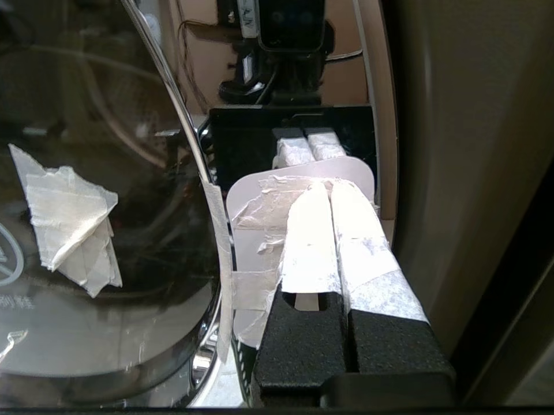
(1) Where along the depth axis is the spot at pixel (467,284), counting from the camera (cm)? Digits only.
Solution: 22.9
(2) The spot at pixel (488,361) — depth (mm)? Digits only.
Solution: 247
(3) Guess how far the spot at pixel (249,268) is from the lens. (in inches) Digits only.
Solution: 6.5
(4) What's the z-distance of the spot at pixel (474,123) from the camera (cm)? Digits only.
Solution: 15.8
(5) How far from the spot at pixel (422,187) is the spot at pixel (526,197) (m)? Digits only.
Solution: 0.065
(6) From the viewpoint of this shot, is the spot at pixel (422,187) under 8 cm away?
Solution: No
